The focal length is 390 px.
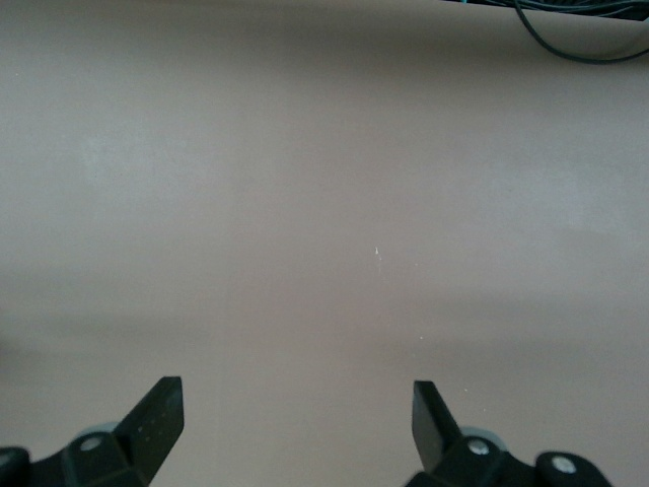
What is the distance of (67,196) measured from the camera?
53.3 centimetres

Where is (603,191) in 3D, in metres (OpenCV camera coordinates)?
(0.391, -0.076, 0.549)

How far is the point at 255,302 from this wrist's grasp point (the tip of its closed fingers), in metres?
0.40

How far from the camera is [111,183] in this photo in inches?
20.98

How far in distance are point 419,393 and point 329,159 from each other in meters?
0.43

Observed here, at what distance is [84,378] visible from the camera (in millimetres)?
550

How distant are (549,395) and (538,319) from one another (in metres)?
0.12

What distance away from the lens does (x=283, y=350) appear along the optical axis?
55.4 centimetres

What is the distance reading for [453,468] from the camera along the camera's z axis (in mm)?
95

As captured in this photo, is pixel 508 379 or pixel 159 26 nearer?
pixel 159 26

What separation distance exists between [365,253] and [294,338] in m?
0.16

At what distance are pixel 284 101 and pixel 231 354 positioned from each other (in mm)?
357

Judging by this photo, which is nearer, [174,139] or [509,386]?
[174,139]

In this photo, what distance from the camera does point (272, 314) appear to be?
1.804 feet

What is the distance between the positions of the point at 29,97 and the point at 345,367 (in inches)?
22.31

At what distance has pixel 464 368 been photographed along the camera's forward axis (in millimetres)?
562

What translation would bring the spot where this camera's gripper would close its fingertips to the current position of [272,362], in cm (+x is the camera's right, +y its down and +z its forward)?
(-6.7, 10.7, 39.1)

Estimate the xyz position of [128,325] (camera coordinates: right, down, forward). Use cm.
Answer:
(-27.9, 11.2, 54.6)

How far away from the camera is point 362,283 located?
1.804ft

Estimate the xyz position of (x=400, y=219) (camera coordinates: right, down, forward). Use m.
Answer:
(0.101, -0.035, 0.545)

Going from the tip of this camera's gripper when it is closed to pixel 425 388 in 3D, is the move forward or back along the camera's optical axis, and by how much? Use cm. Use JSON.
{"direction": "back", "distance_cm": 2.5}

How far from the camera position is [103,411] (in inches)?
21.78

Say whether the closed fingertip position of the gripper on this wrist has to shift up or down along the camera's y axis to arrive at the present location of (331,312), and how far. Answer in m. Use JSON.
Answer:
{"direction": "down", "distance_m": 0.035}

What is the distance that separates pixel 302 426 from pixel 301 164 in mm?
371
